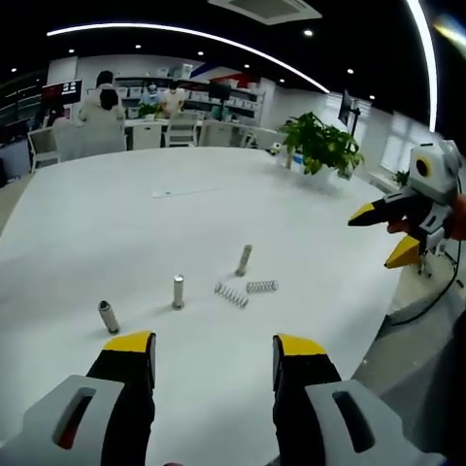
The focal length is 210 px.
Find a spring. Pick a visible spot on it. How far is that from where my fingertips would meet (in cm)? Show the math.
Where the fingertips would meet: pixel (224, 338), depth: about 11.6 cm
Spring: pixel (235, 296), depth: about 30.0 cm
Forward = object depth - fingertip depth = 30.0 - 11.6 = 18.4 cm
Right of the fingertips: about 2.2 cm
Down from the fingertips: about 2.3 cm
Total distance = sqrt(forward^2 + right^2 + down^2) = sqrt(18.4^2 + 2.2^2 + 2.3^2) = 18.7 cm
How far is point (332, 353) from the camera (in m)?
0.23
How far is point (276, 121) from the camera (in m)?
6.13
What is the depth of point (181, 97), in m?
3.48
